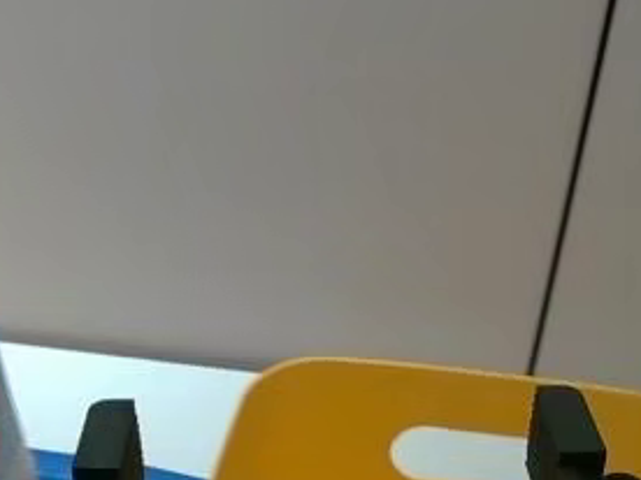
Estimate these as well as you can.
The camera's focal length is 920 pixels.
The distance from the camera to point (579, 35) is 42.7 centimetres.
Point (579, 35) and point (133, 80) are 21.3 centimetres apart.
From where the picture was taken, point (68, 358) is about 52.2 centimetres away.
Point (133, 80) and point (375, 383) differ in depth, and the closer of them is point (375, 383).
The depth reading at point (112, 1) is 43.8 centimetres.
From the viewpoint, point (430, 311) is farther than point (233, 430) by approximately 20.0 centimetres.
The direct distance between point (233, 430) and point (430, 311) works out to 22.1 centimetres.
